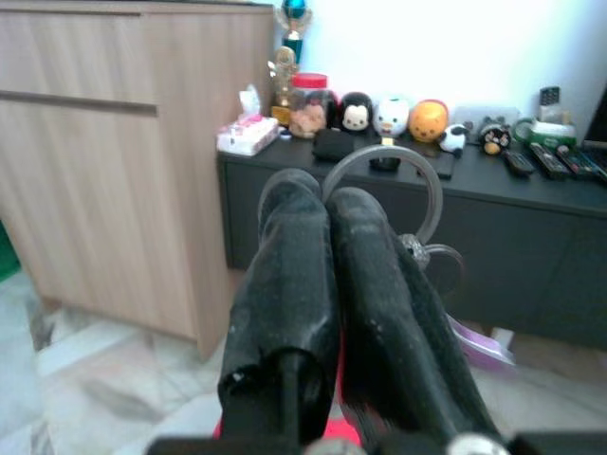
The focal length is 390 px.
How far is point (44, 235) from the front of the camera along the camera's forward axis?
3.359ft

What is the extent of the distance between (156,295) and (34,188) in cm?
39.7

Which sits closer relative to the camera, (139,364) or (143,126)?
(143,126)

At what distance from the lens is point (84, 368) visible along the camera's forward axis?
105.4cm

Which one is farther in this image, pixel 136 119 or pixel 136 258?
pixel 136 258

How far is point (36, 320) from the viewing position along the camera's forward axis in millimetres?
1203

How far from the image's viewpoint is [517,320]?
899mm

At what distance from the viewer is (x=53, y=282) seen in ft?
3.67

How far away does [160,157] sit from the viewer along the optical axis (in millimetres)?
785

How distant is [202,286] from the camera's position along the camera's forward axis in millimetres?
989

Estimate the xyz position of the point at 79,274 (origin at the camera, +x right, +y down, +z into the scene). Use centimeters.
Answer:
(-61.6, 14.2, 106.1)

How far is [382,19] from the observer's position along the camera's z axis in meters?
1.05

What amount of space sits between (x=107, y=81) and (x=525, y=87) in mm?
1024

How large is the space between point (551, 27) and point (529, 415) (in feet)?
3.18

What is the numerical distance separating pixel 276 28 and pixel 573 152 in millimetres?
877

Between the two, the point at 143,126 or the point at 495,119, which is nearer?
the point at 143,126

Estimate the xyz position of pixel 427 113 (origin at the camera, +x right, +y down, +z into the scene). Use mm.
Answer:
(340, -299, 1043)
